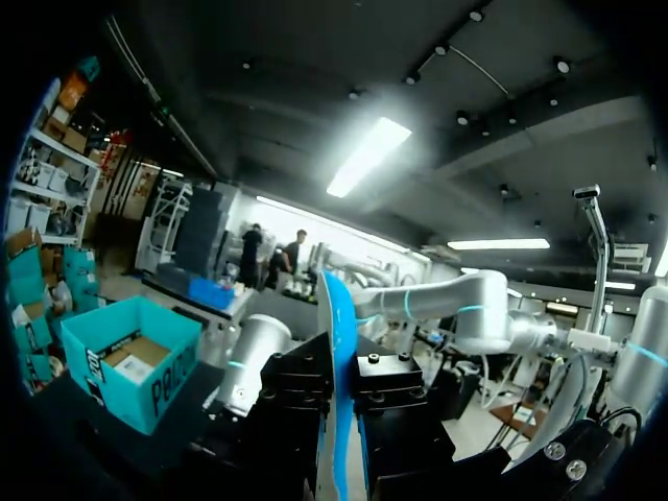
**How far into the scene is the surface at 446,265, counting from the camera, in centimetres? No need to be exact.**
518 centimetres

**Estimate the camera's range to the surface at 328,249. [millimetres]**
1546 millimetres

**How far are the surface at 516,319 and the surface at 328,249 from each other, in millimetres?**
1278 millimetres

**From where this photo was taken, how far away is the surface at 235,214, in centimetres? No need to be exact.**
465 centimetres

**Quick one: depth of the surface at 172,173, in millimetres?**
3586 millimetres

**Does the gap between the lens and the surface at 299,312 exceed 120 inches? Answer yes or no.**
No

